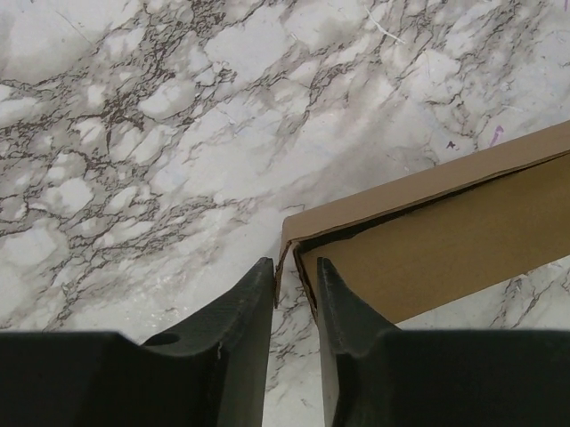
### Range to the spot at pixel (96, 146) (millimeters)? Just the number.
269

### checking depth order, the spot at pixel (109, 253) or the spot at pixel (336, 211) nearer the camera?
spot at pixel (336, 211)

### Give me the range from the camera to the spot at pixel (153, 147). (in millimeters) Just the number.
270

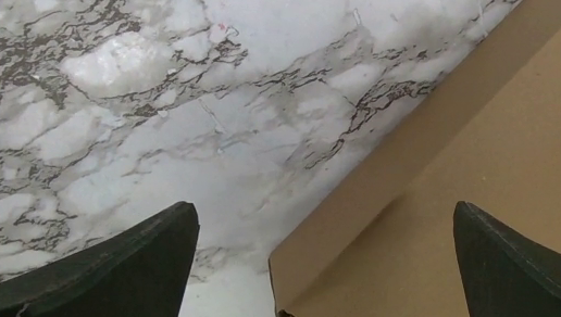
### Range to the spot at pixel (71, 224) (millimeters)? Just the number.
209

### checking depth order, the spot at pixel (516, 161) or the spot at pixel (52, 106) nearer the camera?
spot at pixel (516, 161)

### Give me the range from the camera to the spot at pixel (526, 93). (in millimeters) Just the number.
159

